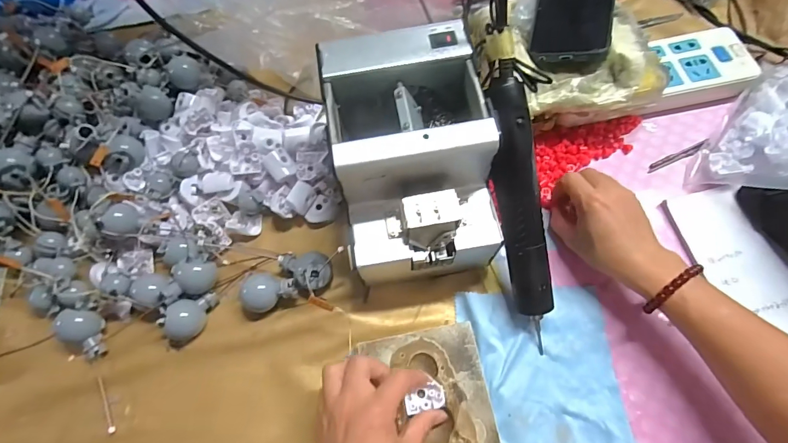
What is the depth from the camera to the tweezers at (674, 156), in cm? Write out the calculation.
Edges: (647, 169), (705, 144)
Physical size across the line of sight ≈ 6.8 cm
Size in pixels = √((705 - 647)² + (169 - 144)²) = 63 px
Focal length ≈ 400 px
Depth = focal length · physical size / size in pixels = 400 · 6.8 / 63 = 43.2 cm
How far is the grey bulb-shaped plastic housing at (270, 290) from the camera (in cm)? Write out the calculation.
Edges: (239, 293), (297, 293)
Physical size across the line of sight ≈ 5.5 cm
Size in pixels = 297 - 239 = 58 px
Depth = focal length · physical size / size in pixels = 400 · 5.5 / 58 = 37.9 cm
